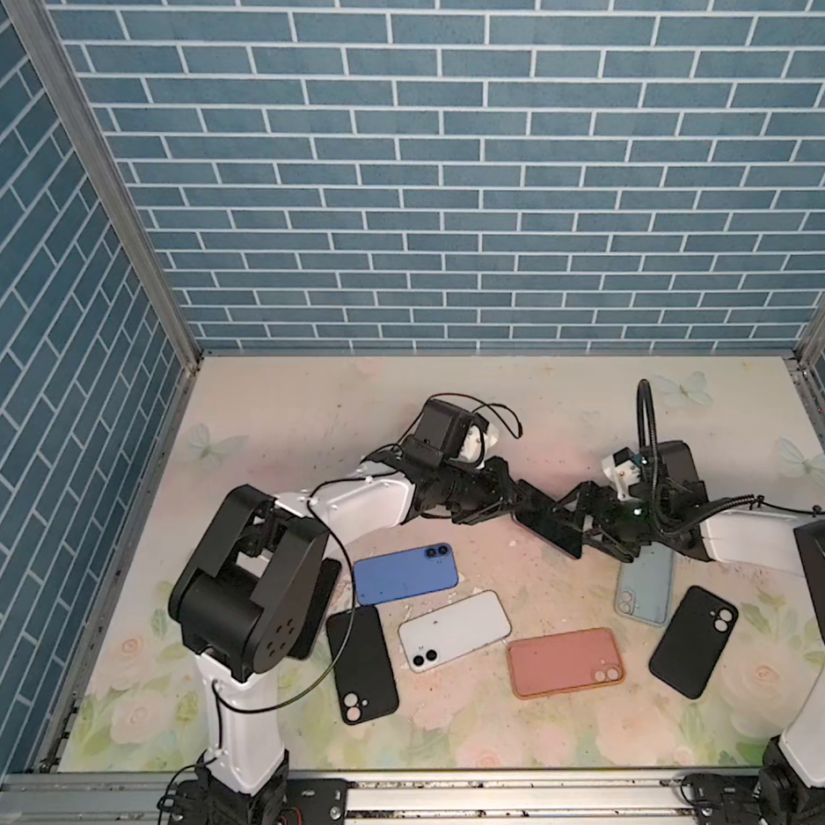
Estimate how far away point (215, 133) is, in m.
0.939
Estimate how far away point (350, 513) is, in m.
0.599
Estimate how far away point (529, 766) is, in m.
0.788
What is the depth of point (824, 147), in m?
0.959
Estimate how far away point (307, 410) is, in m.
1.160
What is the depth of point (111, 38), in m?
0.842
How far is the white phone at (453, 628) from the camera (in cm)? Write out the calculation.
True size ≈ 15.3 cm
Edge pixels: (401, 648), (505, 609)
Size in pixels = sqrt((505 - 401)^2 + (648 - 609)^2) = 111 px
Focal length ≈ 650 px
Distance from the camera = focal length * true size / size in pixels = 650 * 15.3 / 111 = 89.6 cm
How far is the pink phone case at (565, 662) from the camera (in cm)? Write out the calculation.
True size ≈ 15.5 cm
Edge pixels: (508, 669), (622, 655)
Size in pixels = sqrt((622 - 508)^2 + (669 - 655)^2) = 115 px
Distance from the camera = focal length * true size / size in pixels = 650 * 15.5 / 115 = 87.6 cm
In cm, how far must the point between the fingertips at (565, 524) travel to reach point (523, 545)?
7.2
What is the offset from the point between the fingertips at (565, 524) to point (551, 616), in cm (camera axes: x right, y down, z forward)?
-2.6, 11.9, -5.3
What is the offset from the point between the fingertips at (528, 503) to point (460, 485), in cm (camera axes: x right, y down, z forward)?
-9.4, -3.7, -10.4
